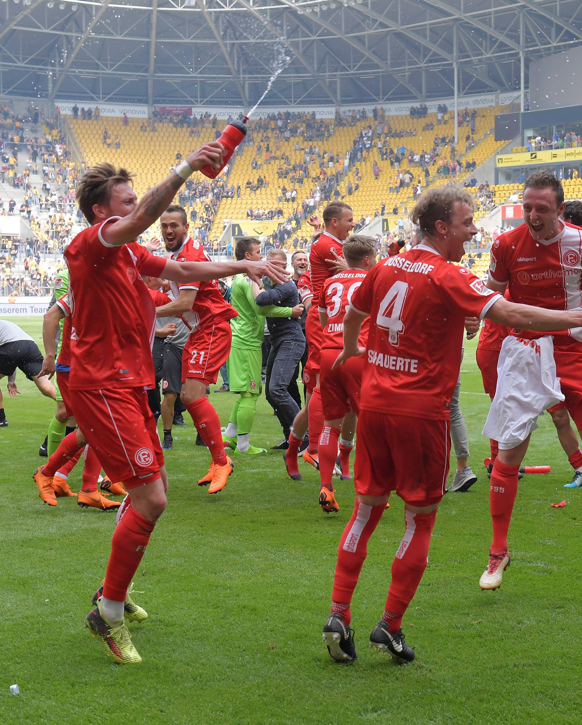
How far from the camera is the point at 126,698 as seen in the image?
2.96 m

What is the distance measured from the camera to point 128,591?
3832 millimetres

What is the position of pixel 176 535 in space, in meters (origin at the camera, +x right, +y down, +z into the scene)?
(-0.77, 1.17, 5.16)

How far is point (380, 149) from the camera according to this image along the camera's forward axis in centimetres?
4609

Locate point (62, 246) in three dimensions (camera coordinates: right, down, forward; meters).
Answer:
(-11.51, -5.86, 38.69)

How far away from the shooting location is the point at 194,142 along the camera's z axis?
157ft

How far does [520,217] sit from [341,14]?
15.7m

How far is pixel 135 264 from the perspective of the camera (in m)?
3.48

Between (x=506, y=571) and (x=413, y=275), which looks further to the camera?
(x=506, y=571)

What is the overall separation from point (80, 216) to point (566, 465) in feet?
127

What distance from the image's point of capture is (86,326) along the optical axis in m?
3.36

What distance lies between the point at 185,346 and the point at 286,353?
1.93 meters

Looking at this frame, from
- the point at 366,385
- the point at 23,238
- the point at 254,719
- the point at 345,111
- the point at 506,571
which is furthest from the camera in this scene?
the point at 345,111

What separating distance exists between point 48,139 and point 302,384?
38.0 m

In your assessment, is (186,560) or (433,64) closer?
(186,560)

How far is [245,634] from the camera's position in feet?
11.6

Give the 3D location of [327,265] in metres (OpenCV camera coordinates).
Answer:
(0.30, -0.81, 6.38)

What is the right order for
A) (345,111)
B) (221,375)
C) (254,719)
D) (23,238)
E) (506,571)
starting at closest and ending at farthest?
(254,719) → (506,571) → (221,375) → (23,238) → (345,111)

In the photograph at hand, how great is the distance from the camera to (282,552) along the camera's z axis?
4.77 m

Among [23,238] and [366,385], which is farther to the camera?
[23,238]

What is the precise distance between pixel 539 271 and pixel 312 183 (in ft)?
138

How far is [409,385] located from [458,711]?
1249 mm

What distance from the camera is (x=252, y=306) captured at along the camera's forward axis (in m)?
8.19
